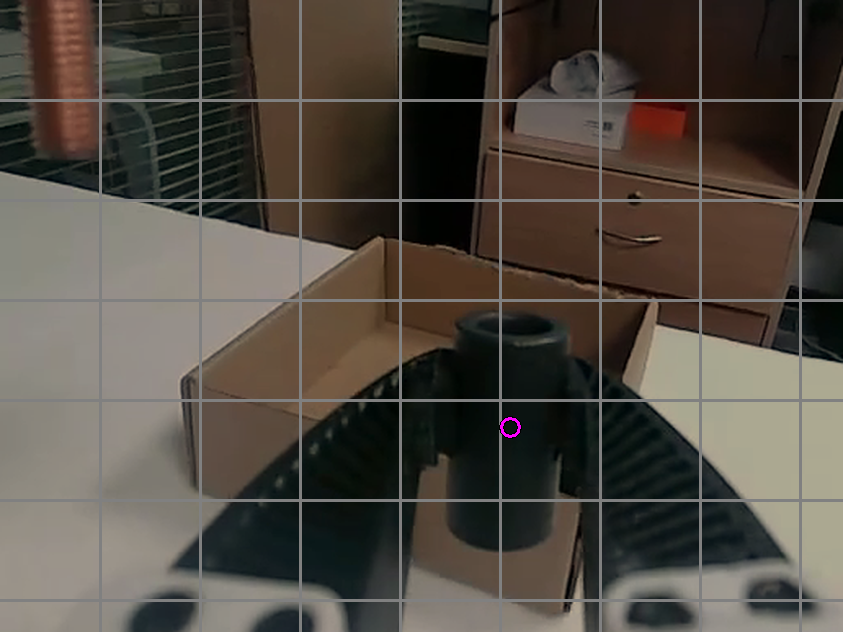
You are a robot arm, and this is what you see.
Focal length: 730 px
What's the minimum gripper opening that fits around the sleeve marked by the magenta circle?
1.9 centimeters
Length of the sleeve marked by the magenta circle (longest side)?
4.3 centimeters
